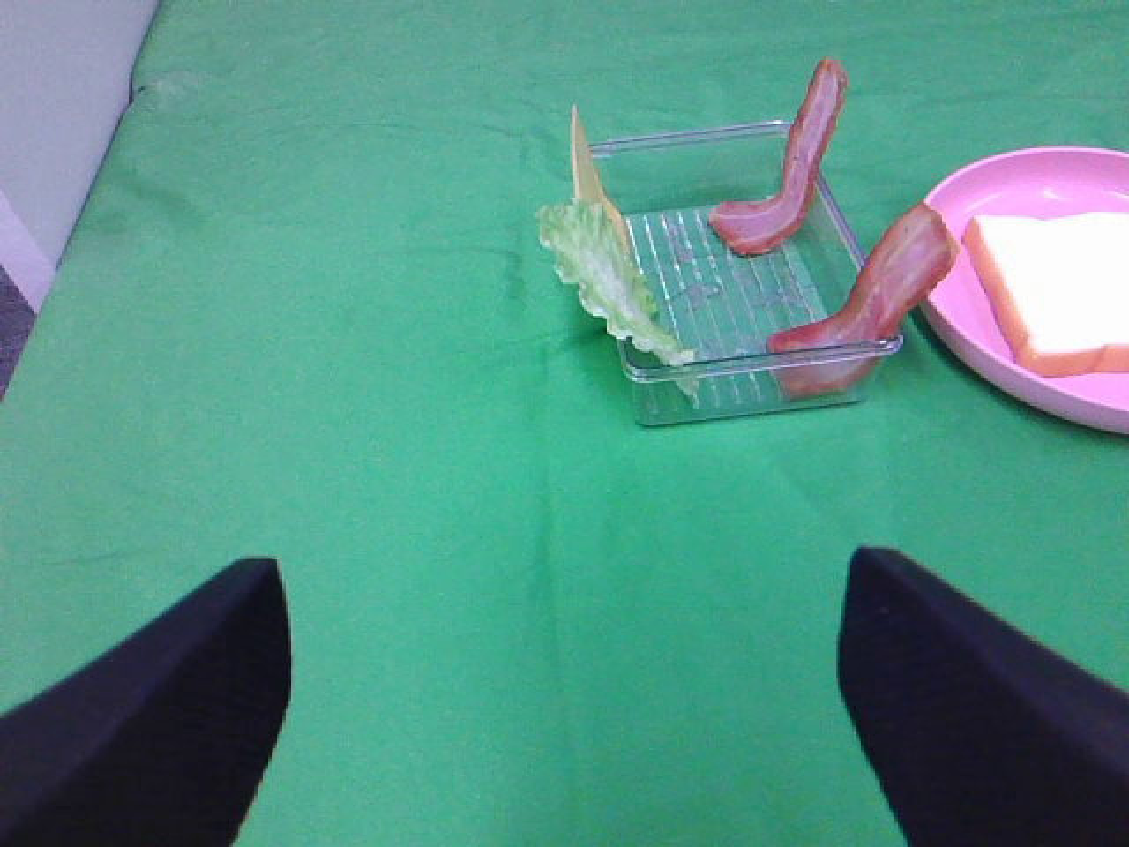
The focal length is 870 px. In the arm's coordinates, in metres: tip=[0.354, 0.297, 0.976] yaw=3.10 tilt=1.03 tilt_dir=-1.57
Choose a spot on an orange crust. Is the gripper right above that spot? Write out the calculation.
Orange crust: at (1112, 357)
Going straight down, the gripper lands: below the image
Error right in the image ≈ 0.269 m
Error up in the image ≈ 0.237 m
Image right, in the arm's axes = (cos(yaw), sin(yaw)) = (cos(3.10), sin(3.10)) = (-0.999, 0.042)
Image up, in the arm's axes = (-sin(yaw), cos(yaw)) = (-0.042, -0.999)
Move = error right * image right + error up * image up = 0.269 * (-0.999, 0.042) + 0.237 * (-0.042, -0.999) = (-0.279, -0.225) m
Goal = tip + move = (0.354, 0.297) + (-0.279, -0.225) = (0.075, 0.072) m
Distance to move = sqrt((-0.279)^2 + (-0.225)^2) = 0.358 m
Lined up (within 0.02 m)? 0.358 >= 0.02, so no
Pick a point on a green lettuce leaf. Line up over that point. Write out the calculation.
Green lettuce leaf: at (593, 263)
Going straight down, the gripper lands: below the image
Error right in the image ≈ 0.009 m
Error up in the image ≈ 0.264 m
Image right, in the arm's axes = (cos(yaw), sin(yaw)) = (cos(3.10), sin(3.10)) = (-0.999, 0.042)
Image up, in the arm's axes = (-sin(yaw), cos(yaw)) = (-0.042, -0.999)
Move = error right * image right + error up * image up = 0.009 * (-0.999, 0.042) + 0.264 * (-0.042, -0.999) = (-0.020, -0.263) m
Goal = tip + move = (0.354, 0.297) + (-0.020, -0.263) = (0.334, 0.034) m
Distance to move = sqrt((-0.020)^2 + (-0.263)^2) = 0.264 m
Lined up already (within 0.02 m)? 0.264 >= 0.02, so no
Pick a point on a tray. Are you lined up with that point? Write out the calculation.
Tray: at (724, 300)
Going straight down, the gripper lands: below the image
Error right in the image ≈ 0.086 m
Error up in the image ≈ 0.302 m
Image right, in the arm's axes = (cos(yaw), sin(yaw)) = (cos(3.10), sin(3.10)) = (-0.999, 0.042)
Image up, in the arm's axes = (-sin(yaw), cos(yaw)) = (-0.042, -0.999)
Move = error right * image right + error up * image up = 0.086 * (-0.999, 0.042) + 0.302 * (-0.042, -0.999) = (-0.099, -0.298) m
Goal = tip + move = (0.354, 0.297) + (-0.099, -0.298) = (0.255, -0.001) m
Distance to move = sqrt((-0.099)^2 + (-0.298)^2) = 0.314 m
Lined up (within 0.02 m)? 0.314 >= 0.02, so no
